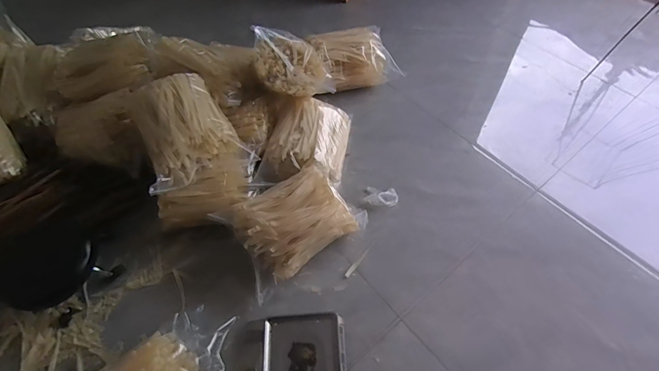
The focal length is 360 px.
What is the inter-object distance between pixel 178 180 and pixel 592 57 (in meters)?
2.606

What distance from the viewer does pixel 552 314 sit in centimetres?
123.0

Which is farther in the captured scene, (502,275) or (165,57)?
(165,57)

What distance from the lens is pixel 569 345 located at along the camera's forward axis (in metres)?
1.183

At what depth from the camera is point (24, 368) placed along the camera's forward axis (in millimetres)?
1224

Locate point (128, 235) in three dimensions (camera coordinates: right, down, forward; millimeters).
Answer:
(-828, 205, 1469)

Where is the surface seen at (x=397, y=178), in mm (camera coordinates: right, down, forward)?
(294, -30, 1528)

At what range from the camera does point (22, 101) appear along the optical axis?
5.014ft

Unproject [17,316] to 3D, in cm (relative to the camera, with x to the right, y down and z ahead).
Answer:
(-117.2, 49.1, 133.7)

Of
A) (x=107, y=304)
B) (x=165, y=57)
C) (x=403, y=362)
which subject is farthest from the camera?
(x=165, y=57)

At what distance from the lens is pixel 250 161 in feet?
4.681

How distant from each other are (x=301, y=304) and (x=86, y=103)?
121.4cm

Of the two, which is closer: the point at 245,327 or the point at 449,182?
the point at 245,327

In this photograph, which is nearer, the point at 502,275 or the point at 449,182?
the point at 502,275

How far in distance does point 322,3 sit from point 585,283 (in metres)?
2.136

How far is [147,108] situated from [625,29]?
8.354 feet

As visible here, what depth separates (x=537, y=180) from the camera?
247.6 cm

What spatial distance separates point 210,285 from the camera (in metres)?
1.410

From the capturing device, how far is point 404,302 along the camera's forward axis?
1.292 meters

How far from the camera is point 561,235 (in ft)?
4.739

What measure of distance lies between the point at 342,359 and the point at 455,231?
2.081 ft

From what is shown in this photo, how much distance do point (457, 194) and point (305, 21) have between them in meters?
1.610

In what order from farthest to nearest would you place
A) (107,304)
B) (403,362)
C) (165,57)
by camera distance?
(165,57) → (107,304) → (403,362)
